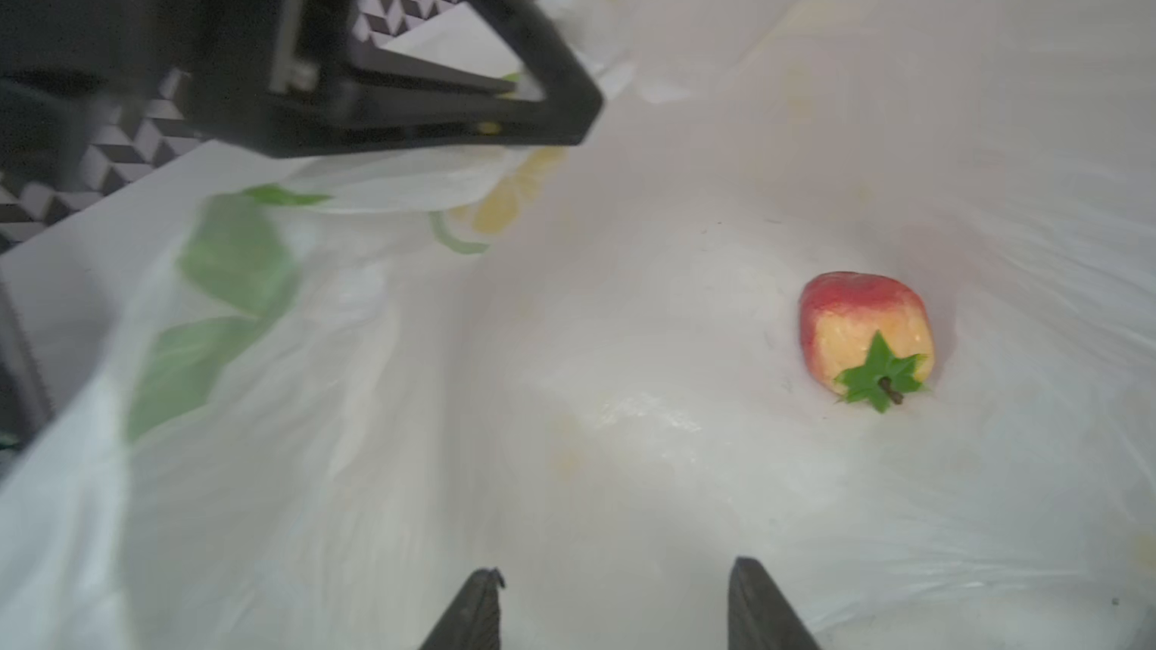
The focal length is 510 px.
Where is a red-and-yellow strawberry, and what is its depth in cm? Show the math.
Position in the image: (865, 336)
Endpoints: (866, 274), (866, 399)
Span in the image = 399 - 274 = 125 px
True span ~ 6.1 cm
Depth = focal length * true span / span in the image = 510 * 6.1 / 125 = 24.9 cm
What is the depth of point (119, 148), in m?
0.460
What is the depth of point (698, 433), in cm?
24.8
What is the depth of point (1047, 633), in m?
0.183
